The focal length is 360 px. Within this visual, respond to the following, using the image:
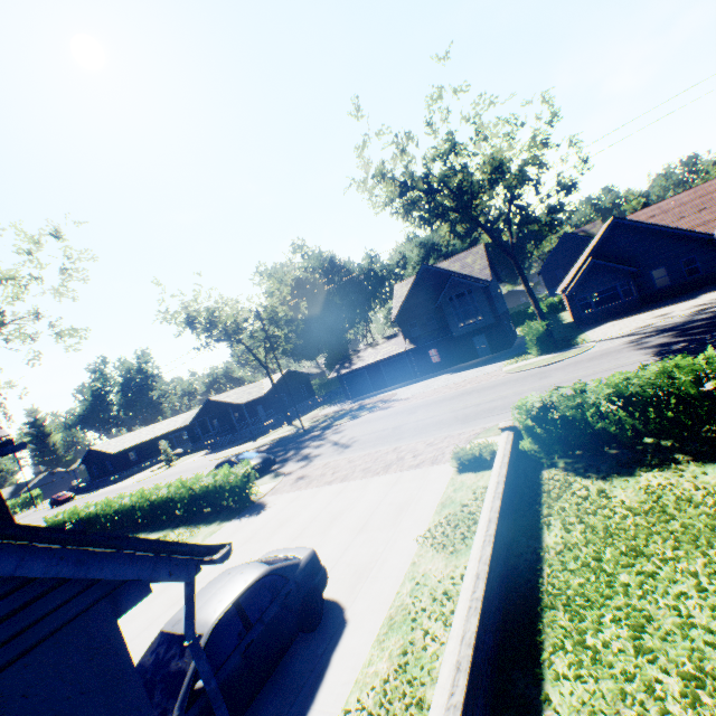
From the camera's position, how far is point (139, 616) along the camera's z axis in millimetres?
10336

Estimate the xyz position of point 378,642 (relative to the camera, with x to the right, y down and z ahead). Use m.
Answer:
(0.36, 4.93, 6.20)

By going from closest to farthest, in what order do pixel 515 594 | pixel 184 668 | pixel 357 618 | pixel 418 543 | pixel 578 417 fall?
pixel 184 668 < pixel 515 594 < pixel 357 618 < pixel 418 543 < pixel 578 417

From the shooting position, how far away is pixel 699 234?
27.4 m

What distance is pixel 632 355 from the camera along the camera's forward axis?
56.2 ft

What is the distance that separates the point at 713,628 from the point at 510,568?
281 centimetres

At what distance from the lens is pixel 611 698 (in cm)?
414

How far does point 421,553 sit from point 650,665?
14.8ft

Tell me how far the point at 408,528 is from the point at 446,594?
110 inches

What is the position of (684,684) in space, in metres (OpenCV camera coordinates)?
(3.62, 3.62, 3.97)

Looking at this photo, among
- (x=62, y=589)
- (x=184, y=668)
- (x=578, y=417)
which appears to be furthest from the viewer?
(x=578, y=417)

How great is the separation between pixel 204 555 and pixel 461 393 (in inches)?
842

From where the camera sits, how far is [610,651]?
464 cm

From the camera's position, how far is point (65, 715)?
9.50 feet

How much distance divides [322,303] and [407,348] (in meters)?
34.1

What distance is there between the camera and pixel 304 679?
6.01 metres

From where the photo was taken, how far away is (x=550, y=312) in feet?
172

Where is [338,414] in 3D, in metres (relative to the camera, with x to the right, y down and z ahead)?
(-1.96, 5.66, 35.84)

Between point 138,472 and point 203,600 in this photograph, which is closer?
point 203,600

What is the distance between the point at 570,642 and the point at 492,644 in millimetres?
1019

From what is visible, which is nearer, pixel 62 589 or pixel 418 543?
pixel 62 589

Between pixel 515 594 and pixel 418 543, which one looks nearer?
pixel 515 594

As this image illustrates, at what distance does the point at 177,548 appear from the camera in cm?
353
